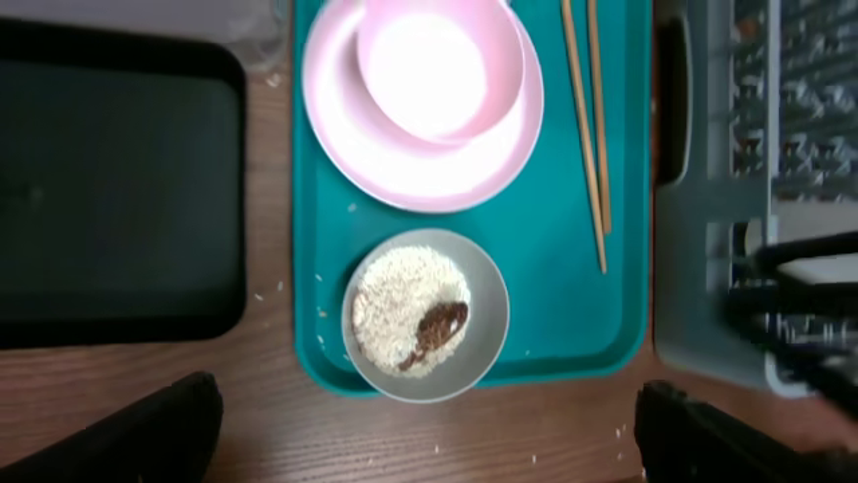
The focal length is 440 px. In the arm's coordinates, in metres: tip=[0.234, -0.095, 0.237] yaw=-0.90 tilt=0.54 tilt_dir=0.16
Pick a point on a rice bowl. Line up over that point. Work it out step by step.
Rice bowl: pixel (495, 311)
Where the gripper would land: (337, 288)
Offset right in the image ~ 0.114 m
Offset up in the image ~ -0.017 m
Image right, in the arm's axes = (cos(yaw), sin(yaw)) = (cos(-0.90), sin(-0.90)) = (0.622, -0.783)
Image up, in the arm's axes = (-sin(yaw), cos(yaw)) = (0.783, 0.622)
Move = offset right * image right + offset up * image up = 0.114 * (0.622, -0.783) + (-0.017) * (0.783, 0.622) = (0.058, -0.100) m
Goal = tip + move = (0.234, -0.095) + (0.058, -0.100) = (0.292, -0.195) m
Distance to move = sqrt(0.058**2 + (-0.100)**2) = 0.116 m
Lined up before the move (within 0.02 m)? 0.116 >= 0.02, so no
